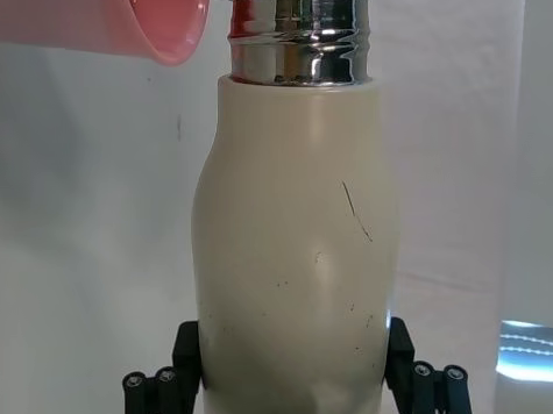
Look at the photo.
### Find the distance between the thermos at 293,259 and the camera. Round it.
13 centimetres

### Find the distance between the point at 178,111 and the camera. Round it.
35 centimetres

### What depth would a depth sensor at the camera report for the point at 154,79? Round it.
31 centimetres

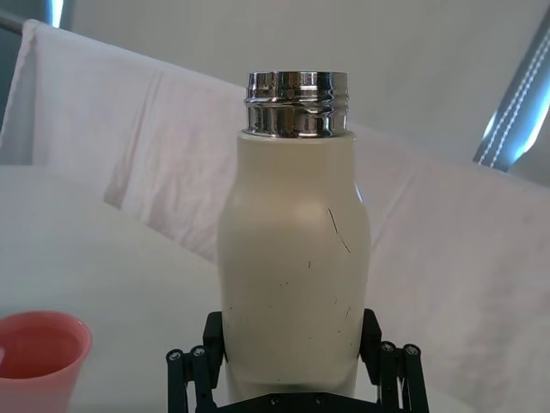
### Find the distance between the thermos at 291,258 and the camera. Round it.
13 centimetres

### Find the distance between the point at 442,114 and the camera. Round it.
72 centimetres

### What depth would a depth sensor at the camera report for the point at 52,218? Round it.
58 centimetres

